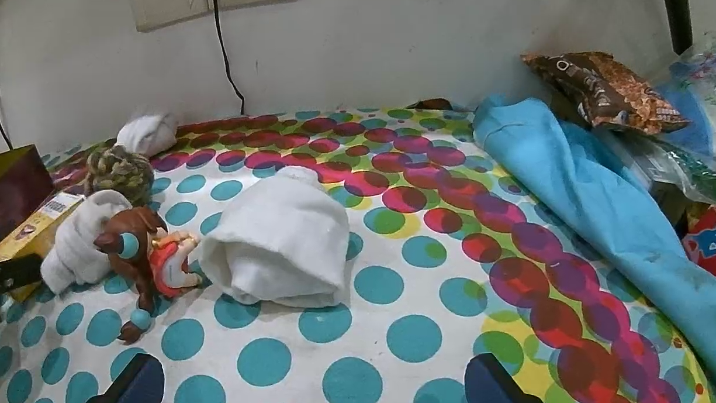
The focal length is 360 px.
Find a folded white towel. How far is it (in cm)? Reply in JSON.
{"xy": [281, 248], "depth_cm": 14.7}
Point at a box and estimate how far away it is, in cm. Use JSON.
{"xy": [35, 224], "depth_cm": 21.1}
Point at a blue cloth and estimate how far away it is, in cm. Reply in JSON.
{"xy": [608, 207], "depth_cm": 15.9}
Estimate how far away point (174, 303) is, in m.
0.184
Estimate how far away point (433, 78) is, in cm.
30.8
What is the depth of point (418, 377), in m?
0.140
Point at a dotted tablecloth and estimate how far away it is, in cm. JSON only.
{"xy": [351, 382], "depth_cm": 14.3}
